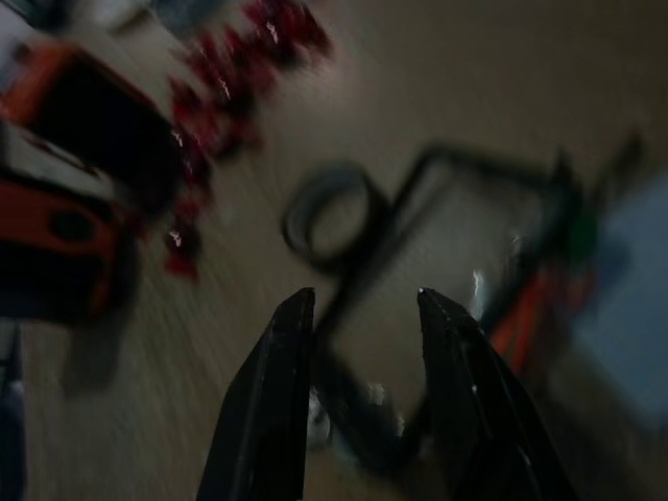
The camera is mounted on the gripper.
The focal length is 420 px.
<question>Which one is less deep in the scene, the spot at (x=544, y=394) or the spot at (x=17, y=316)?</question>
<answer>the spot at (x=544, y=394)</answer>
<question>Which one is less deep in the scene, the spot at (x=227, y=146) or the spot at (x=435, y=300)?</question>
<answer>the spot at (x=435, y=300)</answer>
<question>Which one is less deep in the scene, the spot at (x=496, y=269) or the spot at (x=396, y=26)?</question>
<answer>the spot at (x=496, y=269)</answer>
<question>How far from the spot at (x=435, y=300) is the spot at (x=227, y=146), in inches?</question>
<answer>7.9 in</answer>
